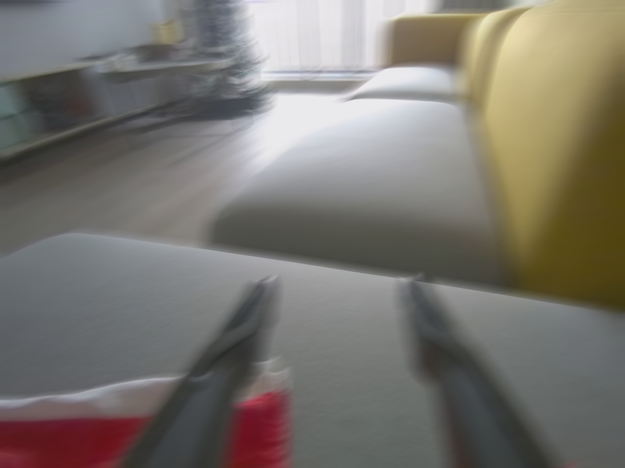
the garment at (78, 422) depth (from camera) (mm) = 240
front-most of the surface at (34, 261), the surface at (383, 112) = surface at (34, 261)
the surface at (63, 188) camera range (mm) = 1605
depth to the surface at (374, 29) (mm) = 2554
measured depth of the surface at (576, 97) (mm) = 346
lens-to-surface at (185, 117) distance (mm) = 2485
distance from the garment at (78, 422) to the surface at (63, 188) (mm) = 1755
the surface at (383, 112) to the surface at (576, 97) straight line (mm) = 724
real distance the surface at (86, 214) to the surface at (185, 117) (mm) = 1387
